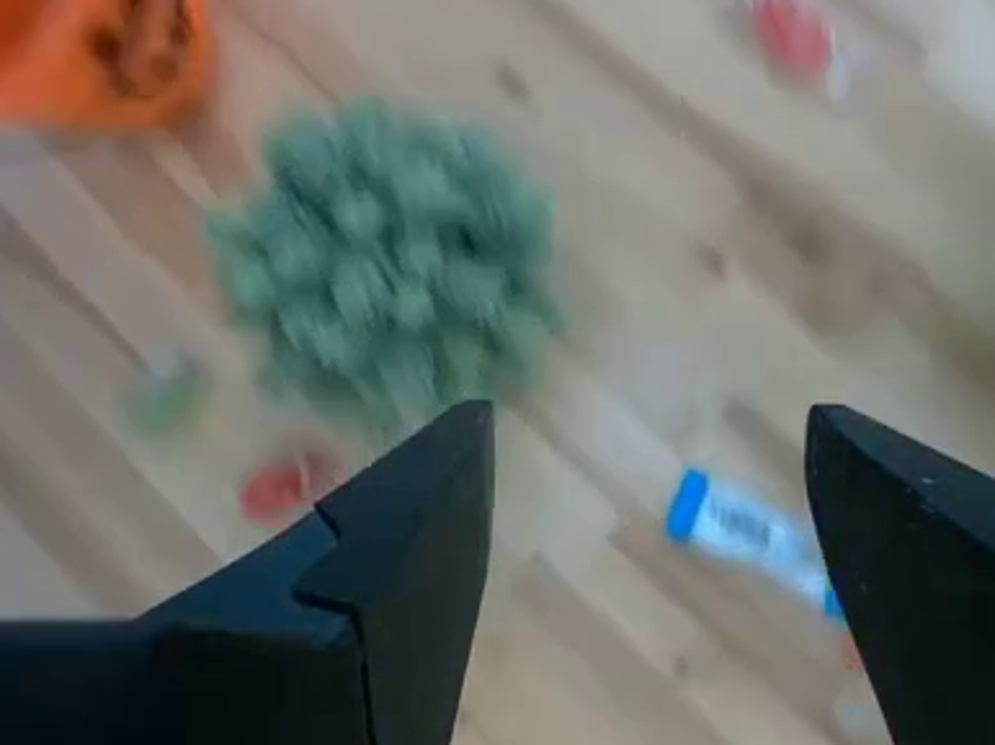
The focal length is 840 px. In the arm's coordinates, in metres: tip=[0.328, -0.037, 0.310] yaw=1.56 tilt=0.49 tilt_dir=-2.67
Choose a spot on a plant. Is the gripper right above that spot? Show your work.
Plant: at (382, 256)
Going straight down, the gripper lands at: (770, 388)
Offset right in the image ≈ -0.137 m
Offset up in the image ≈ 0.053 m
Image right, in the arm's axes = (cos(yaw), sin(yaw)) = (cos(1.56), sin(1.56)) = (0.011, 1.000)
Image up, in the arm's axes = (-sin(yaw), cos(yaw)) = (-1.000, 0.011)
Move = offset right * image right + offset up * image up = -0.137 * (0.011, 1.000) + 0.053 * (-1.000, 0.011) = (-0.055, -0.136) m
Target = tip + move = (0.328, -0.037) + (-0.055, -0.136) = (0.273, -0.173) m
Length of the move = sqrt((-0.055)^2 + (-0.136)^2) = 0.147 m
Lined up (within 0.02 m)? 0.147 >= 0.02, so no
